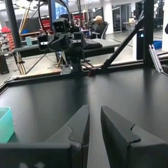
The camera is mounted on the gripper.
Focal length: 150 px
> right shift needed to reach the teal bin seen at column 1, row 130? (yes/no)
No.
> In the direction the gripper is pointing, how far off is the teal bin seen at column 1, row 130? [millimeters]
~186 mm.
